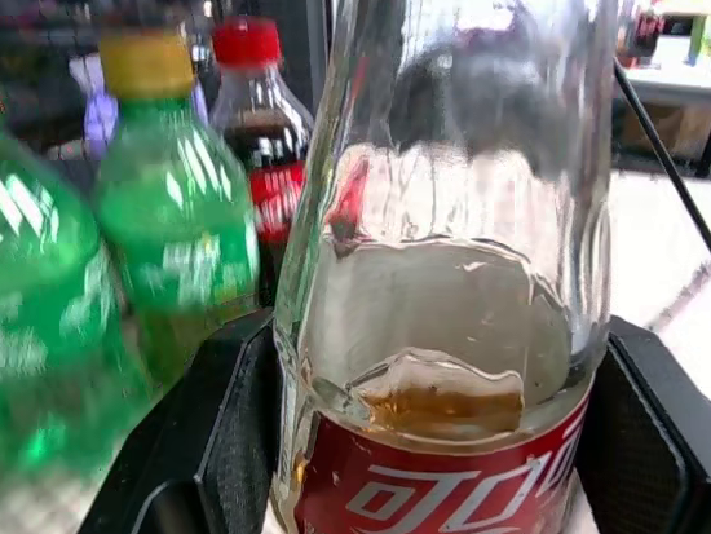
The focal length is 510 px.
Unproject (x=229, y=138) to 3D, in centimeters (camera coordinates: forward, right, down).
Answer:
(24.0, -5.8, -5.9)

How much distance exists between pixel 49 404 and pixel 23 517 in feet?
0.173

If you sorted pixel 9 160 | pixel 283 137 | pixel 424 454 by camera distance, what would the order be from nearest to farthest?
pixel 424 454 < pixel 9 160 < pixel 283 137

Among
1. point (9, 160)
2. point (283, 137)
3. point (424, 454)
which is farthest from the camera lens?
point (283, 137)

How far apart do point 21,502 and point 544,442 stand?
0.214 meters

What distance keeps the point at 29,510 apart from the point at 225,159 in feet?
0.519

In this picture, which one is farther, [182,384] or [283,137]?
[283,137]

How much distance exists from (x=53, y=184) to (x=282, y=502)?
146 millimetres

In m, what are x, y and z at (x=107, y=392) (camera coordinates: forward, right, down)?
(0.193, -0.094, 0.048)

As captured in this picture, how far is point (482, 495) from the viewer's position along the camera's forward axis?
0.218 feet

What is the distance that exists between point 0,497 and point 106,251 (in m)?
0.101

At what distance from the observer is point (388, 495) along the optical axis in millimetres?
67

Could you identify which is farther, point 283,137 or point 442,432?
point 283,137

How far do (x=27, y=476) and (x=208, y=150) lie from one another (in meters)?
0.144

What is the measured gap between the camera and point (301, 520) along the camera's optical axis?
78 mm

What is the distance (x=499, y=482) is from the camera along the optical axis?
2.60 inches

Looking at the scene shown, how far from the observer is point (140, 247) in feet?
0.642

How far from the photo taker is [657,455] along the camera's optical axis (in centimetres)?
6.1

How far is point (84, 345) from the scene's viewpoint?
0.180 m

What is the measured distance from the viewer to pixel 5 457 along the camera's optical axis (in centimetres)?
18.1

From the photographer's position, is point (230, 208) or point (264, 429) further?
point (230, 208)

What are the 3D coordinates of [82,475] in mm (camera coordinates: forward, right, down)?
(210, -113, 86)

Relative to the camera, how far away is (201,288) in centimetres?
20.7
